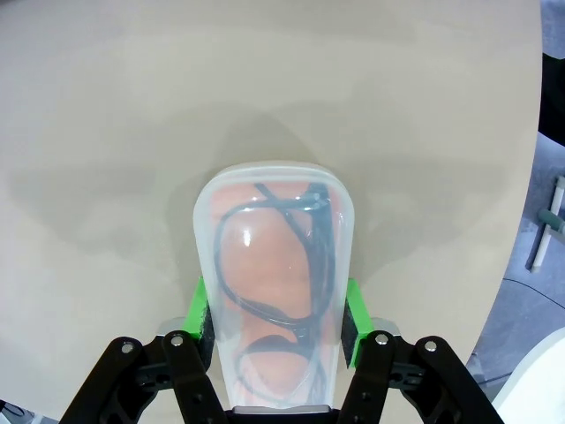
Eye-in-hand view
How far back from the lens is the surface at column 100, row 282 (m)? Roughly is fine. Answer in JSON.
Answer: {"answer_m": 0.16}
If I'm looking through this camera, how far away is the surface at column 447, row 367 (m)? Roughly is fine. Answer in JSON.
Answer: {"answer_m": 0.08}
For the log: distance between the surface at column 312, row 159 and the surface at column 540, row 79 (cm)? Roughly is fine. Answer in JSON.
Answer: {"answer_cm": 14}
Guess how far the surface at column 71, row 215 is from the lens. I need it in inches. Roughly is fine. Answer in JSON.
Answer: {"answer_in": 6}
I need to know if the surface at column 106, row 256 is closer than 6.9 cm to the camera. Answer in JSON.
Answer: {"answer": false}
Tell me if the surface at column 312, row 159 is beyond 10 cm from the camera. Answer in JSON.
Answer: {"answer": true}
